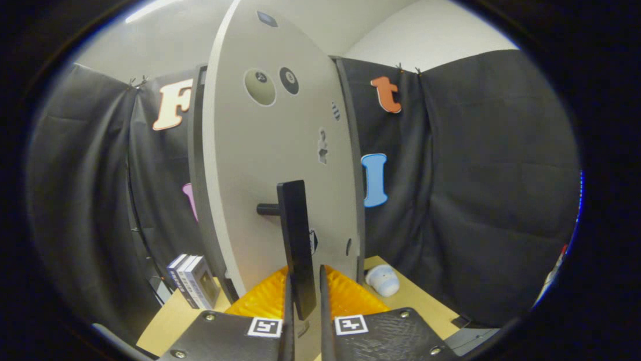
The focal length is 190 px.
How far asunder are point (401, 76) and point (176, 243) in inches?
66.55

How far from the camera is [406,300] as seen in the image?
56.7 cm

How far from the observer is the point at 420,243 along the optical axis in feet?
3.574

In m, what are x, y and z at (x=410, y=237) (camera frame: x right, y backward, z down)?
(0.575, -1.059, 0.396)

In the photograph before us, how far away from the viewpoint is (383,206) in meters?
0.985

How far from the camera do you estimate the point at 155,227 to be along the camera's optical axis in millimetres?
642

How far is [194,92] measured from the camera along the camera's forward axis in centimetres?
31.3

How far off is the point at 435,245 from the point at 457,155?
25.59 inches

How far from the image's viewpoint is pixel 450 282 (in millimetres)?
821

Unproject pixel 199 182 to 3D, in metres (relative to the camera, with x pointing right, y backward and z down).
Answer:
(-0.255, -0.345, 0.001)

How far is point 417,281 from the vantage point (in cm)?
106.5

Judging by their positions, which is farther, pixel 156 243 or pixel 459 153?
pixel 459 153

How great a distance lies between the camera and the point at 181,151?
698 mm

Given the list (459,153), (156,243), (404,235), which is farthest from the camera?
(404,235)

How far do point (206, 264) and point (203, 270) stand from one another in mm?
47

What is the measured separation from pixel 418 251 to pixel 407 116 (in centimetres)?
99.8

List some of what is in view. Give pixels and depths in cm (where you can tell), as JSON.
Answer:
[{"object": "pale grey cabinet door", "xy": [270, 151]}, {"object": "tan table", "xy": [426, 302], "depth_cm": 52.2}, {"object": "orange mat", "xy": [263, 297]}, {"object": "black vertical bar handle", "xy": [296, 238]}]

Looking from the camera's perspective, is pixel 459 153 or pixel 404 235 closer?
pixel 459 153
